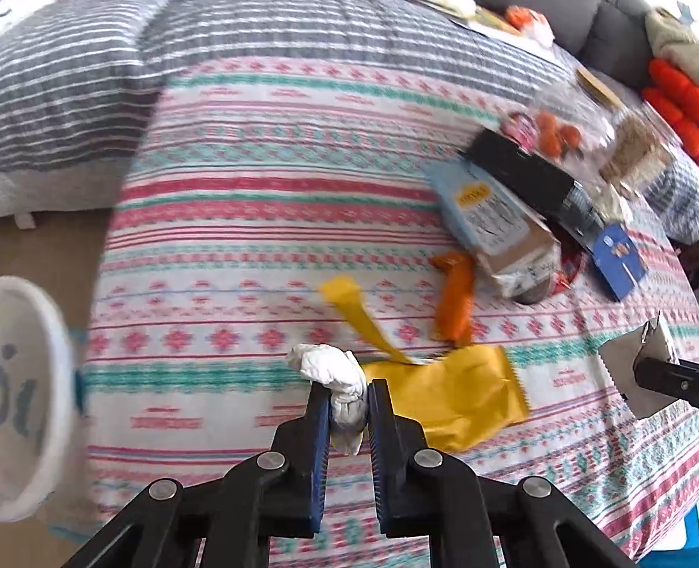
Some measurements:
- Tell me if the yellow wrapper at <453, 402> is farther away than the patterned tablecloth at <257, 212>. Return a boolean.
- False
- What is the Euclidean distance between the crumpled white tissue at <335, 369> and the light blue box at <481, 212> (cm)? No need to be exact.
- 17 cm.
- Between the crumpled white tissue at <335, 369> and the orange wrapper at <453, 298>, which is nearer the lens?
- The crumpled white tissue.
- Depth of the yellow strip at <356, 317> from the viewer (cm)? No need to be exact.
- 20 cm.
- Measured from the camera, is the light blue box at <481, 212> farther than pixel <339, 83>? Return a boolean.
- False
- What's the camera depth reading for pixel <582, 330> (cm)? No need to be exact.
- 26 cm.
- For this image, determine the depth of pixel <399, 57>. Give it in cm. No need to be exact.
- 39 cm.
- Pixel <333, 476>: more than 10 cm from the lens or not? Return a boolean.
- True
